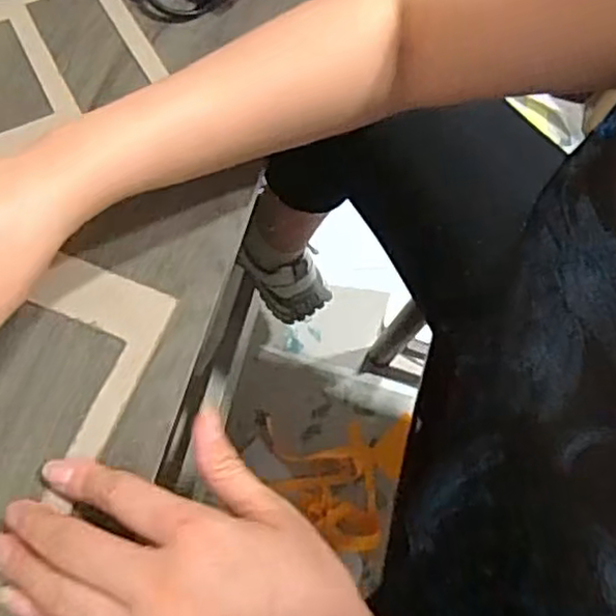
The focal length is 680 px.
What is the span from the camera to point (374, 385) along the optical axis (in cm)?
115.1

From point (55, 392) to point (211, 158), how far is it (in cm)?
14.6

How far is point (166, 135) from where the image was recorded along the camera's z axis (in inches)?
13.32

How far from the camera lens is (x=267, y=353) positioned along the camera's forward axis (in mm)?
1146

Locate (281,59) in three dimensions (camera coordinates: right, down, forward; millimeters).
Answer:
(-15, -138, 355)

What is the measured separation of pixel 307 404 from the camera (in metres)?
1.13

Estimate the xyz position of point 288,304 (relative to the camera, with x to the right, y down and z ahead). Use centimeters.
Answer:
(-3.0, -1.5, 96.9)

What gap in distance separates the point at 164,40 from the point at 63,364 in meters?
0.25

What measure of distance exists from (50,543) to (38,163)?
0.548 ft

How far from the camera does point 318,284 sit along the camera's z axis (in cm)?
97.1

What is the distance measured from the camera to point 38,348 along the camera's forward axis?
0.38 m

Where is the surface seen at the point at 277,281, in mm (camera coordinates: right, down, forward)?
(-44, -45, 938)

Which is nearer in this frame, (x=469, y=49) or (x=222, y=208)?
(x=469, y=49)

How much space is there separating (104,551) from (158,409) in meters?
0.08

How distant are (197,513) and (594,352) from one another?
0.579ft

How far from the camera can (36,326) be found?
379 millimetres

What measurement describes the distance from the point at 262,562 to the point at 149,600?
0.05 metres

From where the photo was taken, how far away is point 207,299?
15.55 inches

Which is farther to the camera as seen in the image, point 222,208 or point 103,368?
point 222,208

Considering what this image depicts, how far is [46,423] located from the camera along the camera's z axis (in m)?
0.36
